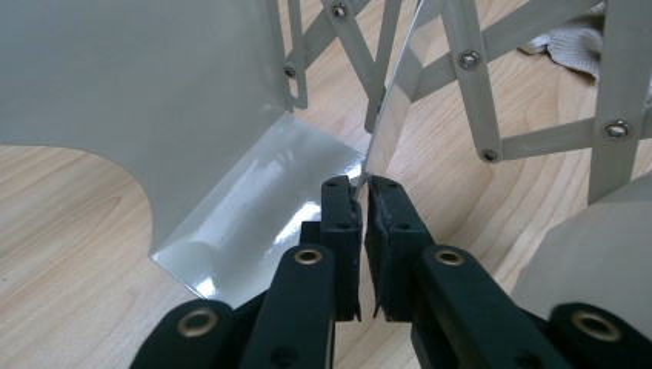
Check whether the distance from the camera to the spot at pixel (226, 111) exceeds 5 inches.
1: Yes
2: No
1

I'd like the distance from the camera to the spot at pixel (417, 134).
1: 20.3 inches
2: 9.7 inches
2

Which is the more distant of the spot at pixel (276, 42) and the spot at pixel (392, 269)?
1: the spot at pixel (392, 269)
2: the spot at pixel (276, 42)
2

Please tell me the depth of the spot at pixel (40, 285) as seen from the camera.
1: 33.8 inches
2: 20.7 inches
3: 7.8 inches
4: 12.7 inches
3

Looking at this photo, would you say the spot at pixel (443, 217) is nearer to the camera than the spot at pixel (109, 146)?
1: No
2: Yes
1

